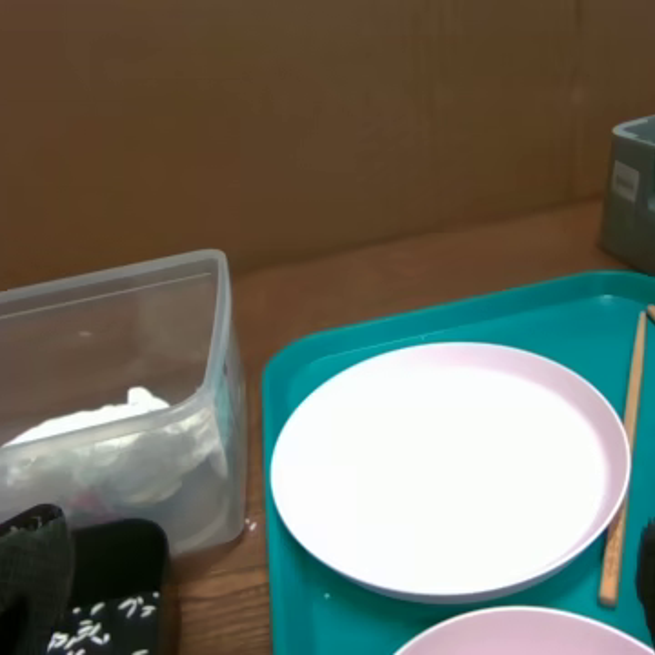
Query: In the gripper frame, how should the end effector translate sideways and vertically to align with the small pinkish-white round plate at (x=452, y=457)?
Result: right: 5 cm and down: 14 cm
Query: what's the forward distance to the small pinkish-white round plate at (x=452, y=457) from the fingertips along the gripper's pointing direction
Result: 20 cm
